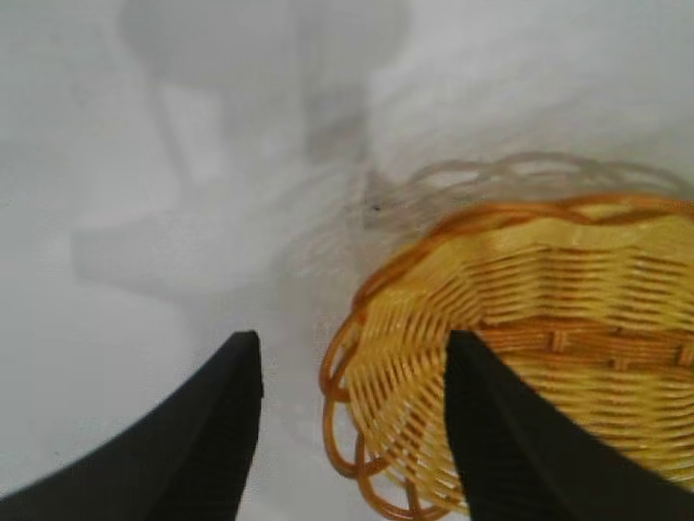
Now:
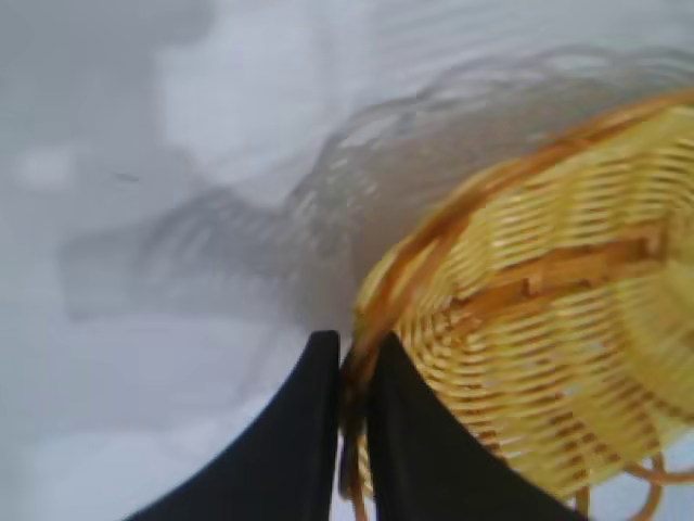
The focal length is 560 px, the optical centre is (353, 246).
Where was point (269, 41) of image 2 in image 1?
[455, 94]
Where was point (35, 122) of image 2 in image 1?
[307, 179]
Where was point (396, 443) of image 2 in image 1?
on the gripper
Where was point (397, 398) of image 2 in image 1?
on the gripper
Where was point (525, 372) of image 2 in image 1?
out of view
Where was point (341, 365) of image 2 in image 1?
on the gripper
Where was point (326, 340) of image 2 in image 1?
on the gripper
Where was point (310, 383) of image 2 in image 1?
on the gripper
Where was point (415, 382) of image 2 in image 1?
on the gripper
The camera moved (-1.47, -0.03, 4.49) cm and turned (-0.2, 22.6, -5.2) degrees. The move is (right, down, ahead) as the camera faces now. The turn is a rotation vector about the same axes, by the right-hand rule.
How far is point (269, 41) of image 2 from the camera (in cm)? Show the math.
Same point in image 1: (455, 94)
Lens distortion: small
Corrected for the turn = (455, 94) rotated by (0.2, -22.6, 5.2) degrees = (245, 91)
Parallax in y = 91 − 41 = 50 px
Pixels from centre = 91 − 246 = -155 px
Depth = (focal length × move down − pixels from centre × move ahead) ÷ parallax = (560 × (-0.03) − (-155) × 4.49) ÷ 50 = (-16.8 − (-695.95)) ÷ 50 = 679.15 ÷ 50 = 13.6 cm
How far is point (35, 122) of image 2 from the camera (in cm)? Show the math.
Same point in image 1: (307, 179)
Lens distortion: small
Corrected for the turn = (307, 179) rotated by (0.2, -22.6, 5.2) degrees = (72, 154)
Parallax in x = 72 − 35 = 37 px
Pixels from centre = 72 − 353 = -281 px
Depth = (focal length × move right − pixels from centre × move ahead) ÷ parallax = (560 × (-1.47) − (-281) × 4.49) ÷ 37 = (-823.2 − (-1261.69)) ÷ 37 = 438.49 ÷ 37 = 11.9 cm
